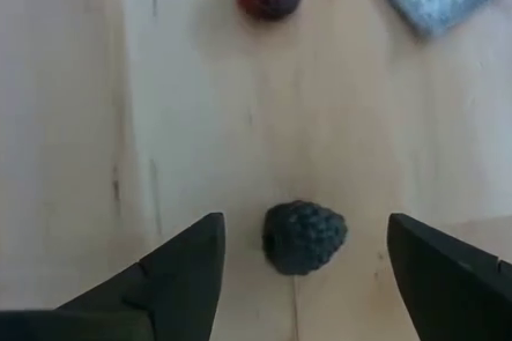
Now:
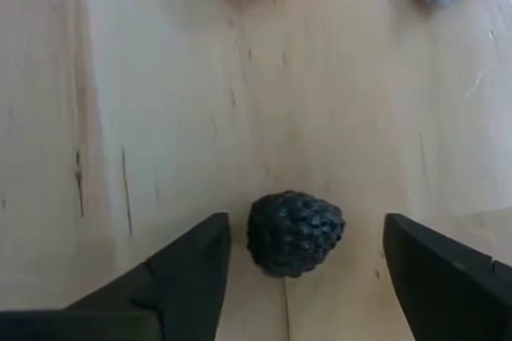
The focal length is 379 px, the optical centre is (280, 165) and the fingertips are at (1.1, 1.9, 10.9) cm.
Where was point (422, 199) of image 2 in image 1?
[418, 207]
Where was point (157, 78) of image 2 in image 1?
[185, 97]
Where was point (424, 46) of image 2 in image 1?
[420, 73]
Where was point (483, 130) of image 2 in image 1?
[474, 146]
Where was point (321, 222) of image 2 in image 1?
[327, 228]
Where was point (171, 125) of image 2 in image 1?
[196, 138]
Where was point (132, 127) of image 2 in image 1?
[162, 140]
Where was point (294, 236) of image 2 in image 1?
[303, 239]
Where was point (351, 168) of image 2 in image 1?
[354, 179]
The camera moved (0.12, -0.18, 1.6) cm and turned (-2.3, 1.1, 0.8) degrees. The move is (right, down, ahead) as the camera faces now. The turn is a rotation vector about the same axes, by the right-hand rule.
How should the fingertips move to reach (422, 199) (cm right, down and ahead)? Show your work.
Same point in image 1: (418, 207)
Lens distortion: small
With the camera's turn undone = (418, 207) rotated by (2.3, -1.1, -0.8) degrees = (410, 190)
Disparity in x = 410 - 422 = -12 px
Pixels from centre = 410 - 280 = 130 px
Depth = (focal length × move right - pixels from centre × move ahead) / disparity = (379 × 0.12 - 130 × 1.6) / (-12) = (45.48 - 208) / (-12) = -162.52 / (-12) = 13.5 cm
Right of the camera = (x - centre x) × depth / focal length = (422 - 280) × 13.5 / 379 = 5.1 cm
Down from the camera = (y - centre y) × depth / focal length = (199 - 165) × 13.5 / 379 = 1.2 cm
Offset = (right, down, depth) - fingertips = (5.1, 1.2, 13.5) - (1.1, 1.9, 10.9) = (4.0, -0.7, 2.6) cm
If I closed now, would that point be between the fingertips? no
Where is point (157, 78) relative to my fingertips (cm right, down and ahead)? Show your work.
Same point in image 1: (185, 97)
Lens distortion: small
With the camera's turn undone = (185, 97) rotated by (2.3, -1.1, -0.8) degrees = (175, 82)
Disparity in x = 175 - 157 = 18 px
Pixels from centre = 175 - 280 = -105 px
Depth = (focal length × move right - pixels from centre × move ahead) / disparity = (379 × 0.12 - (-105) × 1.6) / 18 = (45.48 - (-168)) / 18 = 213.48 / 18 = 11.9 cm
Right of the camera = (x - centre x) × depth / focal length = (157 - 280) × 11.9 / 379 = -3.9 cm
Down from the camera = (y - centre y) × depth / focal length = (78 - 165) × 11.9 / 379 = -2.7 cm
Offset = (right, down, depth) - fingertips = (-3.9, -2.7, 11.9) - (1.1, 1.9, 10.9) = (-5.0, -4.6, 1.0) cm
If I closed now, would that point be between the fingertips? no
